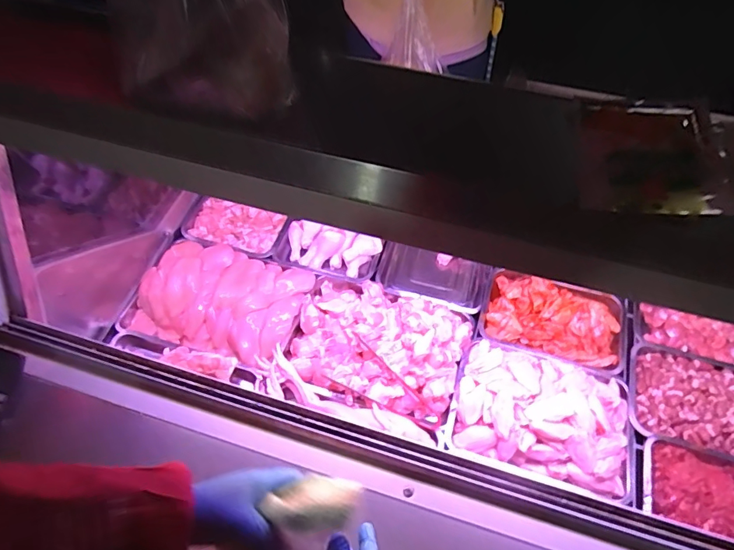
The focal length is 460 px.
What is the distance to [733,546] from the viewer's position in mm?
563

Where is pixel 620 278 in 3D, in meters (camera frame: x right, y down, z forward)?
(0.252, 0.003, 0.452)

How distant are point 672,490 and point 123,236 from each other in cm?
116.6

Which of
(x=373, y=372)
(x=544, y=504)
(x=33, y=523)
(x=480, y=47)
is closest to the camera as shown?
(x=33, y=523)

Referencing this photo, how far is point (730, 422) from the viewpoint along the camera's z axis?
0.853 metres

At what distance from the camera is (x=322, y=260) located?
1.110 metres

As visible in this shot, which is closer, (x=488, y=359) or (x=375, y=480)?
(x=375, y=480)

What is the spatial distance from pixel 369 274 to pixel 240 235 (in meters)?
0.340

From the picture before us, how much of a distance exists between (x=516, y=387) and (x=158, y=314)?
2.527 ft

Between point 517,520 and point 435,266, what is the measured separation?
0.650 meters

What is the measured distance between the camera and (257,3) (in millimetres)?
445

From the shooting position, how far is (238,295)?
3.286 feet

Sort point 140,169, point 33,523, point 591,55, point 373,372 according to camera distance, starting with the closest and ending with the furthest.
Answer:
1. point 33,523
2. point 140,169
3. point 373,372
4. point 591,55

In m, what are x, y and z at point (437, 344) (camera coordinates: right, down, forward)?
(0.144, 0.141, 0.930)

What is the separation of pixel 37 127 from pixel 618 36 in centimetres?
183.5

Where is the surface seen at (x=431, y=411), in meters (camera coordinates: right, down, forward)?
(0.128, 0.273, 0.905)

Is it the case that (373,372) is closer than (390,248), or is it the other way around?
(373,372)

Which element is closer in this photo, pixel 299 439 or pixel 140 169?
pixel 140 169

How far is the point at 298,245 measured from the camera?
114.4 cm

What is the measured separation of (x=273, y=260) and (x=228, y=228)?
157 millimetres

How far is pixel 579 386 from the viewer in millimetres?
888

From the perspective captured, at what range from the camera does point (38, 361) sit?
70.4cm

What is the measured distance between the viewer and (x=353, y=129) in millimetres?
551
